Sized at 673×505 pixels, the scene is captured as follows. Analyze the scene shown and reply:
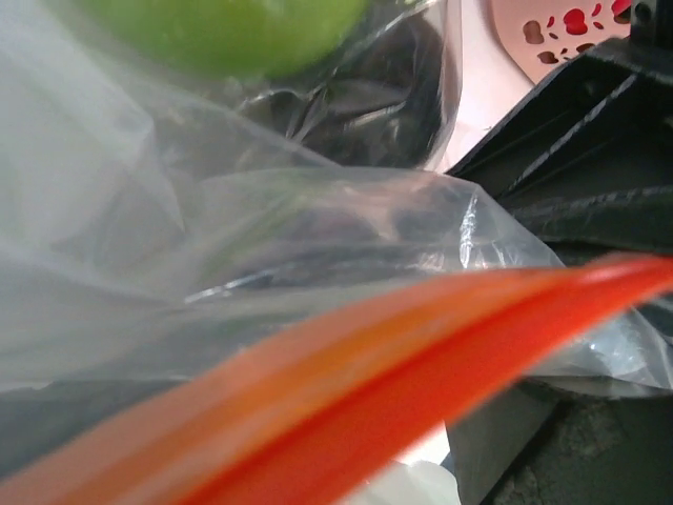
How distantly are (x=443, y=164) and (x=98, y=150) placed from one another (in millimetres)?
172

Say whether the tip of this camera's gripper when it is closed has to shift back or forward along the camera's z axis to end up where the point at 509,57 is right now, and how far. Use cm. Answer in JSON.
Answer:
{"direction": "forward", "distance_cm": 12.2}

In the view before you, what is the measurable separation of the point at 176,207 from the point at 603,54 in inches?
5.53

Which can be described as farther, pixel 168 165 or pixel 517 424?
pixel 168 165

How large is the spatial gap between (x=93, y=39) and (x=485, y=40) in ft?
0.730

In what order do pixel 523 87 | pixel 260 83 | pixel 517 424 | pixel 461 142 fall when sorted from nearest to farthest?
pixel 517 424 → pixel 260 83 → pixel 461 142 → pixel 523 87

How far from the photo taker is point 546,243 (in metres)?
0.118

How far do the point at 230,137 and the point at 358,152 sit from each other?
6.0cm

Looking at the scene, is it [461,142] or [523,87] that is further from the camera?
[523,87]

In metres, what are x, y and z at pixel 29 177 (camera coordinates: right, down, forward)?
(-0.082, -0.020, 0.107)

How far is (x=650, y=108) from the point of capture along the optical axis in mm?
116

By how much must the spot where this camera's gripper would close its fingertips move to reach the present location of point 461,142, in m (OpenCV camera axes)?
(0.074, -0.084, 0.091)

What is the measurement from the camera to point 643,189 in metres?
0.098

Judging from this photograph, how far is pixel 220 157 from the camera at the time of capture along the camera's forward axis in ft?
0.466

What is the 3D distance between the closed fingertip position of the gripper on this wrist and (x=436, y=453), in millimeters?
152

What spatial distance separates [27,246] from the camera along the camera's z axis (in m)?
0.107

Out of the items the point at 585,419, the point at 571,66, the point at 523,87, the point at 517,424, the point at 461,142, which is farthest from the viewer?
the point at 523,87

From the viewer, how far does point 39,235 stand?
10.8 centimetres

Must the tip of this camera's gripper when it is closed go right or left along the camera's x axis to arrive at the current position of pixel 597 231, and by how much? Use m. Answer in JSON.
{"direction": "right", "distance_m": 0.070}

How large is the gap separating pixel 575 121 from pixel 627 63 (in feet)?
0.065

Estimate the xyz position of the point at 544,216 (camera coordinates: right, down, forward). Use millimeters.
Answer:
(56, -10, 112)

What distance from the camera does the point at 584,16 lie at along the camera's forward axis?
8.40 inches

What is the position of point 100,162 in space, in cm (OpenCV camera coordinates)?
(-6.9, -2.6, 11.7)

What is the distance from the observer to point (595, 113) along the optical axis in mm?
115

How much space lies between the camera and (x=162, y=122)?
0.423ft

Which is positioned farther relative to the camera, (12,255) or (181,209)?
(181,209)

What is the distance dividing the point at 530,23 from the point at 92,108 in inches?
9.16
